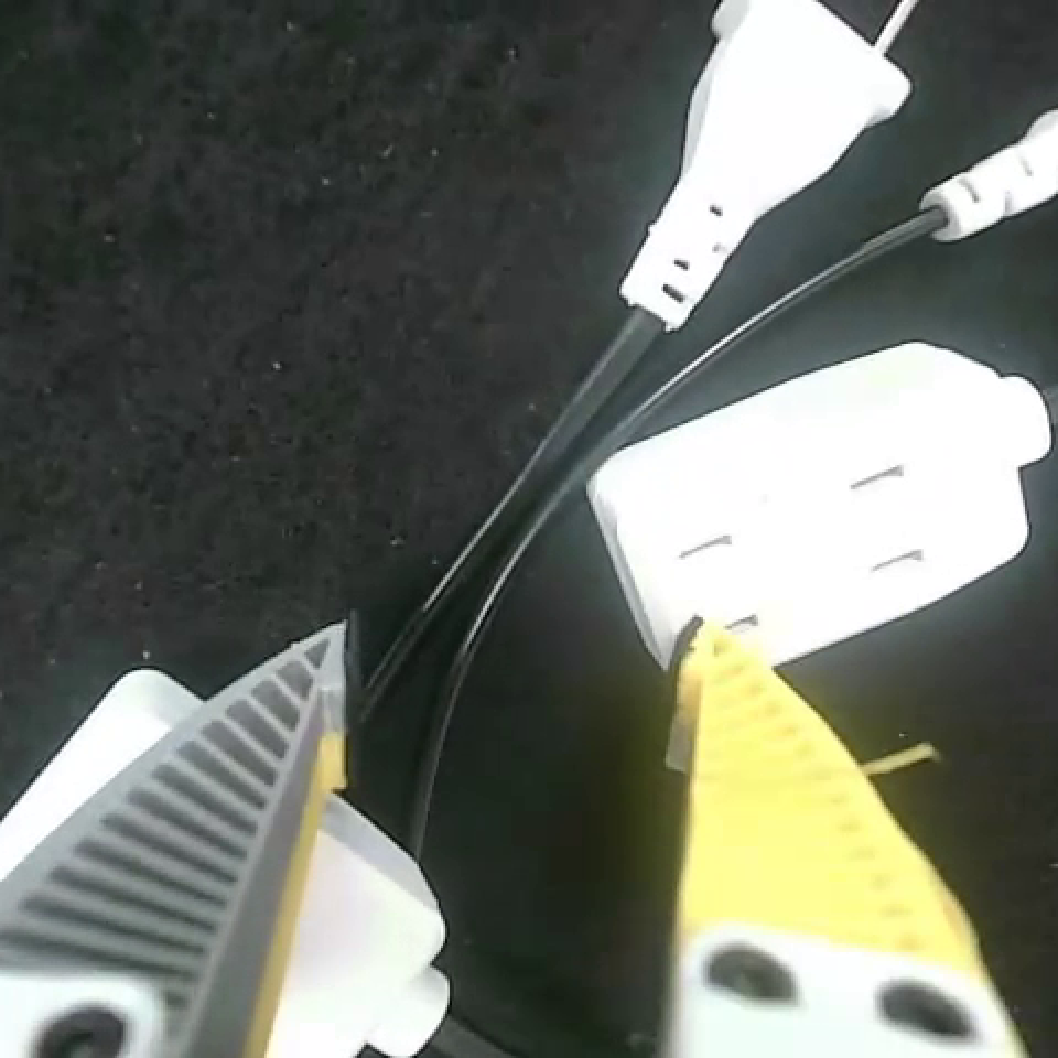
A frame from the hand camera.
I need the width of the white multi-slot outlet block at 818,503. approx. 3.0 cm
Determine the length of the white multi-slot outlet block at 818,503. approx. 5.6 cm
The white multi-slot outlet block at 818,503 — depth? approx. 11.5 cm
